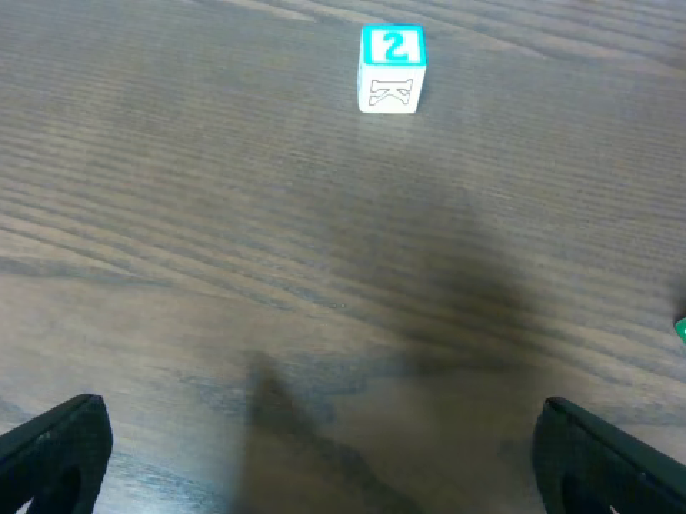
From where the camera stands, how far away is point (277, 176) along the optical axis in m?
0.218

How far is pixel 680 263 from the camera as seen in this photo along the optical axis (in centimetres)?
20.5

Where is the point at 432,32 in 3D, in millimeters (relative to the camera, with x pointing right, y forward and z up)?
(51, 271, 130)

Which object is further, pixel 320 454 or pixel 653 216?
pixel 653 216

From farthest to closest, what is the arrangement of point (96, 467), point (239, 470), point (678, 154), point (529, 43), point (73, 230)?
1. point (529, 43)
2. point (678, 154)
3. point (73, 230)
4. point (239, 470)
5. point (96, 467)

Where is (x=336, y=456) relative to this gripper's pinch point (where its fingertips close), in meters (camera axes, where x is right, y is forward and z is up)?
(0.004, 0.068, -0.036)

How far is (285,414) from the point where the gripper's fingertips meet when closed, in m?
0.079

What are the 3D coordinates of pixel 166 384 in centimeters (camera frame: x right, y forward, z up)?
(-6.7, 17.1, -4.8)

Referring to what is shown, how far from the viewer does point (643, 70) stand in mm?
261

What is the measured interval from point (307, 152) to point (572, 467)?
6.95 inches

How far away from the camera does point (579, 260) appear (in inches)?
8.03

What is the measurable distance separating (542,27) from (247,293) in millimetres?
232

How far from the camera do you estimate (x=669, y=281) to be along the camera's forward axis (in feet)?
0.660

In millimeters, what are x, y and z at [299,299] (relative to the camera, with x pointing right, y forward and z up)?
(-18, 190, -17)

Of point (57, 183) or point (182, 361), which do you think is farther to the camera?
point (57, 183)

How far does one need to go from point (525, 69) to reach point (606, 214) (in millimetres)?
96

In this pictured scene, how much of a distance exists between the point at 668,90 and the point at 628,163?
6.2cm

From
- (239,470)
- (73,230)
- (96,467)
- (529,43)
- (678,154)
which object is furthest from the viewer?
(529,43)

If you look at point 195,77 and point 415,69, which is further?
point 195,77

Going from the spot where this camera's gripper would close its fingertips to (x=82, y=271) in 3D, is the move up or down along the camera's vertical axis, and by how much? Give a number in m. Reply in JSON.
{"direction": "up", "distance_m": 0.027}

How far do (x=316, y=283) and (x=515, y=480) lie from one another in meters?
0.102

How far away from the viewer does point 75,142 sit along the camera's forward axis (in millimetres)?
223

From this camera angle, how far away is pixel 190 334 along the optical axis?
0.181 meters

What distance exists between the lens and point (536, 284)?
0.648ft

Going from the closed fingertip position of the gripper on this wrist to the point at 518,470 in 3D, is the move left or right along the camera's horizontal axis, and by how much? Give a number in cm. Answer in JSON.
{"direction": "right", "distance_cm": 6.7}

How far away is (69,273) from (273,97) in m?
0.131

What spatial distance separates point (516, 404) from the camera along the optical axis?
0.572 ft
